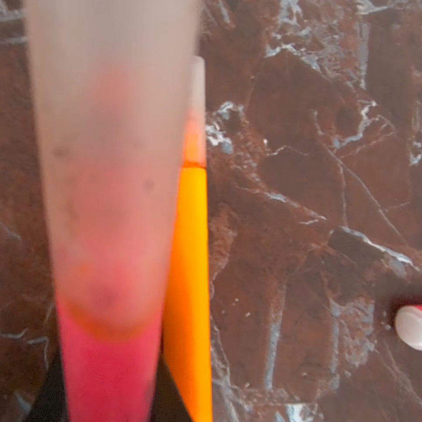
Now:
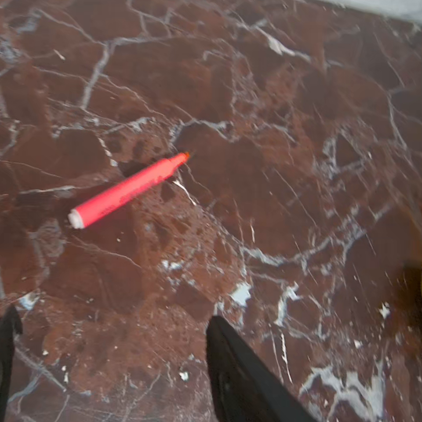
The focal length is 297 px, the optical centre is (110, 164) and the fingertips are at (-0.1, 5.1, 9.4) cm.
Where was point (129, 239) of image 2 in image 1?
out of view
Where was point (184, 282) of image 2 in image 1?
out of view
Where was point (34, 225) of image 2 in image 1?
[343, 294]
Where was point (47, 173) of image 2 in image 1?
[385, 217]
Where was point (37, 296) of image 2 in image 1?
[311, 415]
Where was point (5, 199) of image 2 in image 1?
[320, 226]
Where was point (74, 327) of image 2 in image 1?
out of view
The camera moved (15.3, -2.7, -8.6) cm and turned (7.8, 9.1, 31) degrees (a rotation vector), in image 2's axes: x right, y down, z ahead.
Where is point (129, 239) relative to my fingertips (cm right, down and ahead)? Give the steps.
Match in image 1: out of view, so can't triangulate
Depth ~ 23.8 cm
Right of the camera ~ 1.5 cm
Down from the camera ~ 5.6 cm
Offset = (right, down, depth) - fingertips = (1.5, 5.6, 23.8) - (-0.1, 5.1, 9.4) = (1.6, 0.5, 14.4) cm
Would the fingertips close on that exact spot? no
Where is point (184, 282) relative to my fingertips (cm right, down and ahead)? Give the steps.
Match in image 1: out of view, so can't triangulate
Depth ~ 23.8 cm
Right of the camera ~ 6.0 cm
Down from the camera ~ 8.8 cm
Offset = (right, down, depth) - fingertips = (6.0, 8.8, 23.8) - (-0.1, 5.1, 9.4) = (6.1, 3.7, 14.4) cm
Would the fingertips close on that exact spot? no
